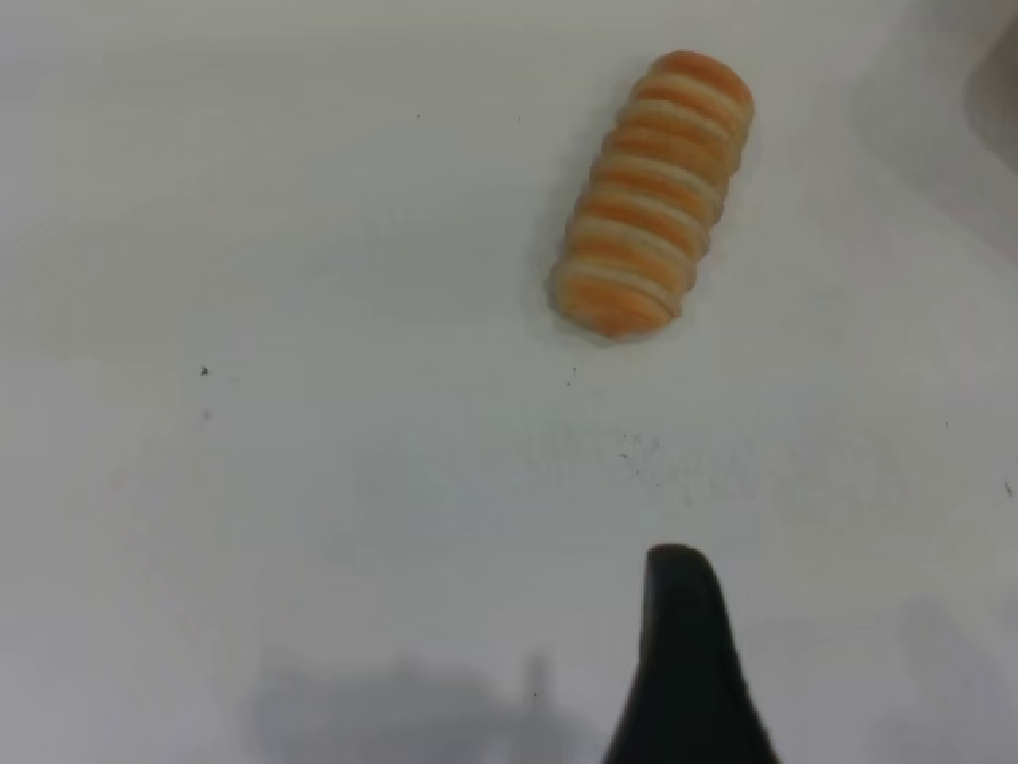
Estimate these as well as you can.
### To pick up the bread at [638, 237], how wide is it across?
I'd say 0.063 m.

